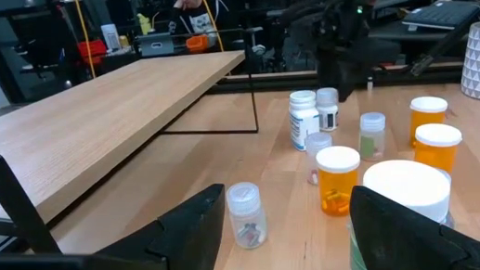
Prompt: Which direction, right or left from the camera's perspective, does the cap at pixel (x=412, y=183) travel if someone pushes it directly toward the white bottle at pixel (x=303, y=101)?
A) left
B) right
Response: A) left

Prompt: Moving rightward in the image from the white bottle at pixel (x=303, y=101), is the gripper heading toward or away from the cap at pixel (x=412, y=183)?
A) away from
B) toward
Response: B) toward

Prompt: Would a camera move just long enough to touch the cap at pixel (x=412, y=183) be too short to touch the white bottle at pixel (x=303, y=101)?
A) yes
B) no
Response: A) yes

